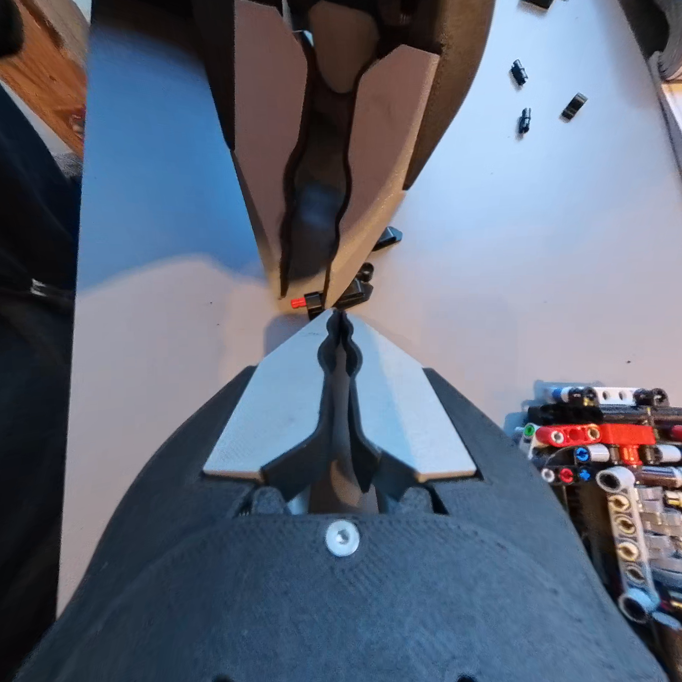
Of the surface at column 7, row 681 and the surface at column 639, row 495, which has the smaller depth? The surface at column 639, row 495.
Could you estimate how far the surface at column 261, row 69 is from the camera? About 3.8in.
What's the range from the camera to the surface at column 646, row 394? About 5.1in.
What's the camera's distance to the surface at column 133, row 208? About 6.4in.
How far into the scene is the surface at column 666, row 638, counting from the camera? About 3.4in.
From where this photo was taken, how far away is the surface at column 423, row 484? About 2.5in.
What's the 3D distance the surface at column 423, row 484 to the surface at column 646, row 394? About 5.4in.
